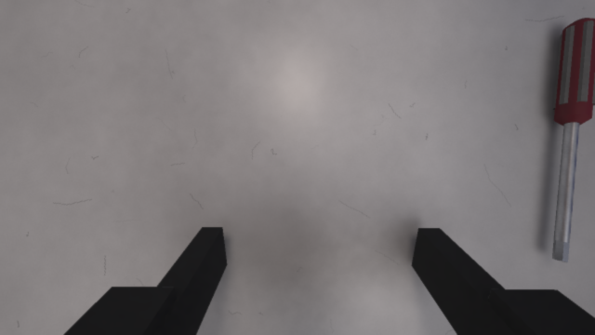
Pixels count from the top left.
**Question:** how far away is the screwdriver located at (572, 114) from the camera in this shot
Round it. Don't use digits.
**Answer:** Twelve centimetres.

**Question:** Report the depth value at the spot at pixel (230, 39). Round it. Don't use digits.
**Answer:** Fourteen centimetres.

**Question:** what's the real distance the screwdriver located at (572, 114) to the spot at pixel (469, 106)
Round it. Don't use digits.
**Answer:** Five centimetres.

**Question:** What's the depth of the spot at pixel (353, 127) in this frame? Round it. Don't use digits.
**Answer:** Thirteen centimetres.

